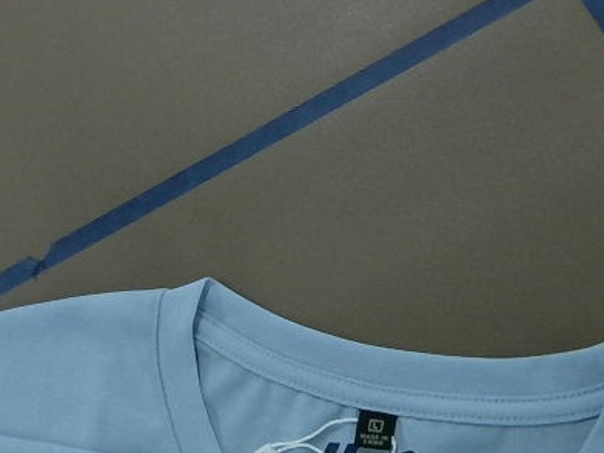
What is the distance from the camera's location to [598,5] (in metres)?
0.29

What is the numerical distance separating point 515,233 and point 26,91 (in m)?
0.23

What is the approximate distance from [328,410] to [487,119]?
13.5cm

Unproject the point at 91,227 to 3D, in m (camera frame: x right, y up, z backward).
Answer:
(-0.095, 0.000, -0.320)

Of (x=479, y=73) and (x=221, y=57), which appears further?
(x=221, y=57)

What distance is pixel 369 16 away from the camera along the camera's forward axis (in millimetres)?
316

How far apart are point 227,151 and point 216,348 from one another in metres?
0.09

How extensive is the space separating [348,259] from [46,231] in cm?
13.9

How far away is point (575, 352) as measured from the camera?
26.6cm

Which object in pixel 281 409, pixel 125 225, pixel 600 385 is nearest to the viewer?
pixel 600 385

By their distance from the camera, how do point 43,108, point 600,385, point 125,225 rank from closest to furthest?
point 600,385 < point 125,225 < point 43,108

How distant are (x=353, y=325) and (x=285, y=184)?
0.07m

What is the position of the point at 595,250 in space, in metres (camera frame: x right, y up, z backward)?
(0.113, -0.009, -0.275)

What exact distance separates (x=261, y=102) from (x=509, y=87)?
0.347 ft

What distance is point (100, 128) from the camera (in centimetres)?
33.0

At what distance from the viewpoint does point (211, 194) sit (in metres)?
0.31

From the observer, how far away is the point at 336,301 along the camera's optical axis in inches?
11.47

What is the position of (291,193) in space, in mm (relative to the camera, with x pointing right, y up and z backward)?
(-4, 14, -305)

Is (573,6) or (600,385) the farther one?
(573,6)

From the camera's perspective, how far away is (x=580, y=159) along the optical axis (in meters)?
0.28

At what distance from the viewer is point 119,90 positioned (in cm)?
33.3

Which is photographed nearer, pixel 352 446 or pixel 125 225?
pixel 352 446

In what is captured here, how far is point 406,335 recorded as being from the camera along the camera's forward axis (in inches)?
11.14
